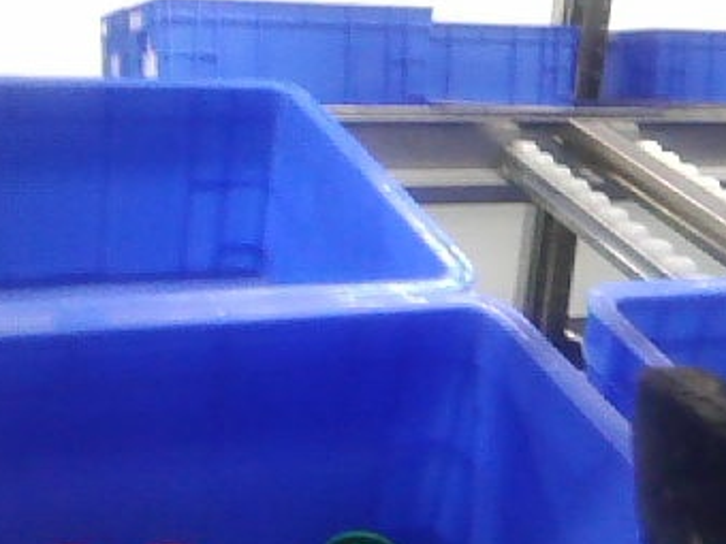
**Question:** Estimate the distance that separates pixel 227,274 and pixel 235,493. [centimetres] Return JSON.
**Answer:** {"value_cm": 32.7}

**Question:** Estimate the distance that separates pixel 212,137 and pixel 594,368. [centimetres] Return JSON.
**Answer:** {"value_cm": 36.1}

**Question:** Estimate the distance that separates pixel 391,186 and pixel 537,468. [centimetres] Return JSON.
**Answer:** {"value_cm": 21.1}

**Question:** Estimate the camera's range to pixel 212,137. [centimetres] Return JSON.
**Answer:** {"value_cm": 77.2}

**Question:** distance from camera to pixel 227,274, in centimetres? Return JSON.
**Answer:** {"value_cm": 82.2}

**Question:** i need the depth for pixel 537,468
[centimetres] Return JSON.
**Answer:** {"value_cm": 48.1}

